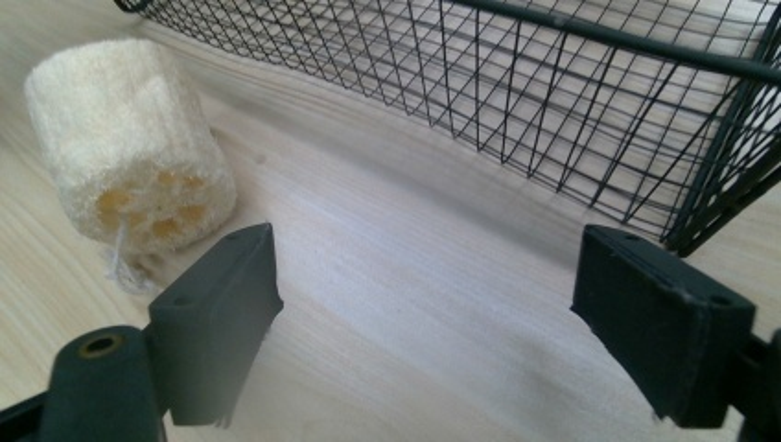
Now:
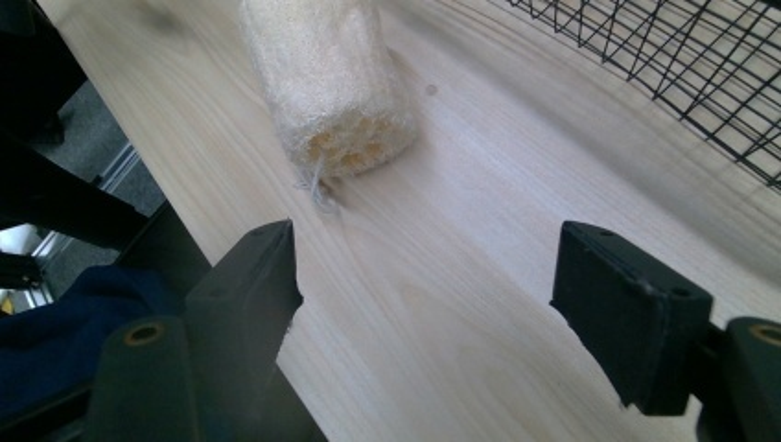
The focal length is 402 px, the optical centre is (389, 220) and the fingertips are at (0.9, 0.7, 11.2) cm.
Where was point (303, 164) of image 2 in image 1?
[101, 238]
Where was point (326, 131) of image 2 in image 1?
[117, 189]
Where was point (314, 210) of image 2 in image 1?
[127, 298]
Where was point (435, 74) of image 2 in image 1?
[263, 145]
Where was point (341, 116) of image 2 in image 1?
[130, 168]
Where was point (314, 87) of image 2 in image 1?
[97, 141]
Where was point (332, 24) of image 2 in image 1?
[126, 87]
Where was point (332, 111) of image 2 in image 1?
[118, 163]
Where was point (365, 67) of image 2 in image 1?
[162, 122]
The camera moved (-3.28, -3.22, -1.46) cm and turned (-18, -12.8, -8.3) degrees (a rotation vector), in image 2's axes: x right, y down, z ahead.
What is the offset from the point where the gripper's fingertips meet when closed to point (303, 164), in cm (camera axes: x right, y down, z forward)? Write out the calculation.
In image 1: (101, 238)
Lens distortion: small
Without the rotation = (101, 238) rotated by (18, 12.8, 8.3) degrees = (219, 81)
Parallax in x = 219 − 303 = -84 px
Pixels from centre = 219 − 389 = -170 px
Depth = (focal length × move right − pixels from centre × move ahead) ÷ parallax = (402 × (-3.28) − (-170) × (-1.46)) ÷ (-84) = (-1318.56 − 248.2) ÷ (-84) = -1566.76 ÷ (-84) = 18.7 cm
Right of the camera = (x − centre x) × depth ÷ focal length = (303 − 389) × 18.7 ÷ 402 = -4.0 cm
Down from the camera = (y − centre y) × depth ÷ focal length = (164 − 220) × 18.7 ÷ 402 = -2.6 cm
From the fingertips = (right, down, depth) − fingertips = (-4.0, -2.6, 18.7) − (0.9, 0.7, 11.2) = (-4.9, -3.3, 7.5) cm
If I closed now, would that point be between the fingertips? no
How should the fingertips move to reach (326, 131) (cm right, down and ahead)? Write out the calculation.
In image 1: (117, 189)
Lens distortion: small
Without the rotation = (117, 189) rotated by (18, 12.8, 8.3) degrees = (231, 33)
Parallax in y = 33 − 131 = -98 px
Pixels from centre = 33 − 220 = -187 px
Depth = (focal length × move down − pixels from centre × move ahead) ÷ parallax = (402 × (-3.22) − (-187) × (-1.46)) ÷ (-98) = (-1294.44 − 273.02) ÷ (-98) = -1567.46 ÷ (-98) = 16.0 cm
Right of the camera = (x − centre x) × depth ÷ focal length = (326 − 389) × 16.0 ÷ 402 = -2.5 cm
Down from the camera = (y − centre y) × depth ÷ focal length = (131 − 220) × 16.0 ÷ 402 = -3.5 cm
From the fingertips = (right, down, depth) − fingertips = (-2.5, -3.5, 16.0) − (0.9, 0.7, 11.2) = (-3.4, -4.2, 4.8) cm
If I closed now, would that point be between the fingertips? no
